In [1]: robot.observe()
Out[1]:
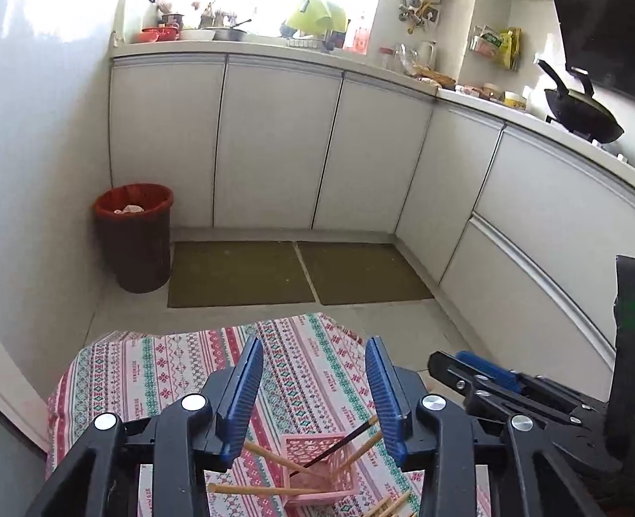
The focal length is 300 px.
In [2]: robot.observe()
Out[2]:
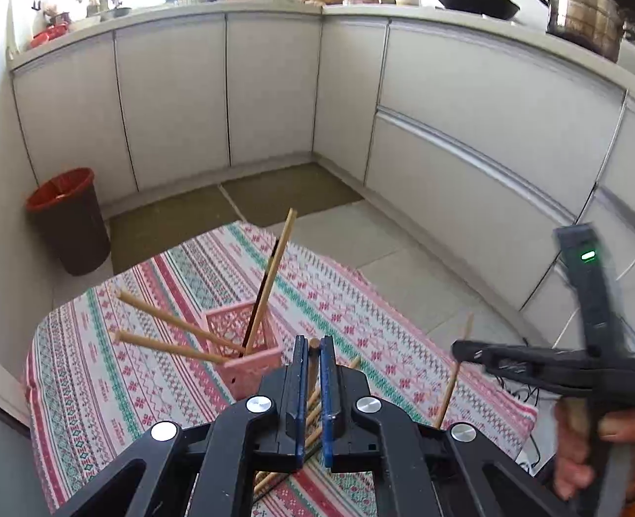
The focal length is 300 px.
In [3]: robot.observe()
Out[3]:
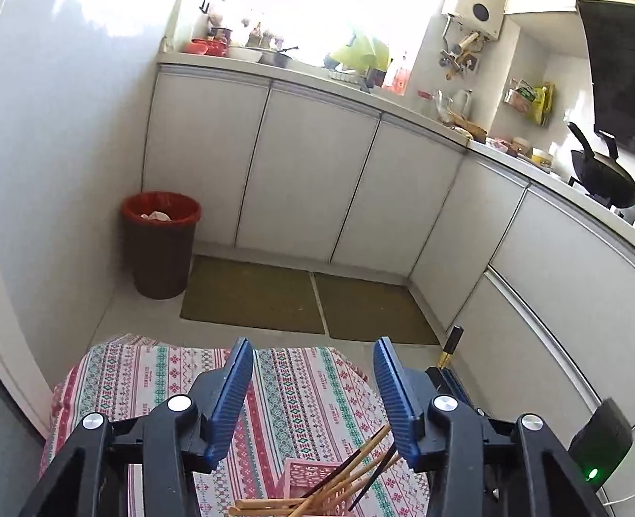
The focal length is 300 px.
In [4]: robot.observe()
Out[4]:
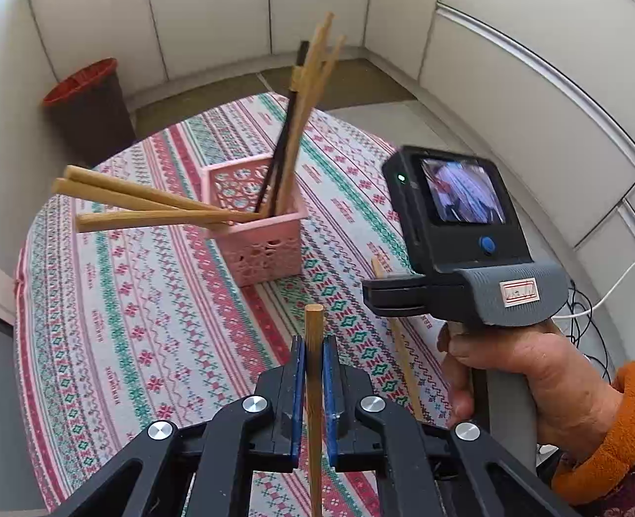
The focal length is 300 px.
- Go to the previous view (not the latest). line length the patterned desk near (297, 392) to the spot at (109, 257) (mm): 709
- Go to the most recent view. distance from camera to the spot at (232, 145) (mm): 400
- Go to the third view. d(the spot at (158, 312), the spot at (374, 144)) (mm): 945
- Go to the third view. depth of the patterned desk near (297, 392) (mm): 481
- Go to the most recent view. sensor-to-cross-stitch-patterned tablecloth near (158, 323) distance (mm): 271
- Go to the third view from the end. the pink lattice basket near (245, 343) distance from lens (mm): 339
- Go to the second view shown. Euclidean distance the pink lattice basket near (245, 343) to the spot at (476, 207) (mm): 709
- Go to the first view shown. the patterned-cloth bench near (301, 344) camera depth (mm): 517
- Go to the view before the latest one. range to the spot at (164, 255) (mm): 845
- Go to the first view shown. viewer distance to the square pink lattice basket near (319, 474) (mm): 305
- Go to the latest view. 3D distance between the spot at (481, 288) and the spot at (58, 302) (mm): 426
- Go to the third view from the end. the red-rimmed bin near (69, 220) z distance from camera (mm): 679
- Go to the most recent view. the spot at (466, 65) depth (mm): 667
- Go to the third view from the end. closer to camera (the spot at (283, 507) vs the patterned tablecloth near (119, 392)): spot at (283, 507)
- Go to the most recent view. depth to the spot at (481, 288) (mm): 113
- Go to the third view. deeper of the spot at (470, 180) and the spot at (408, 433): spot at (470, 180)
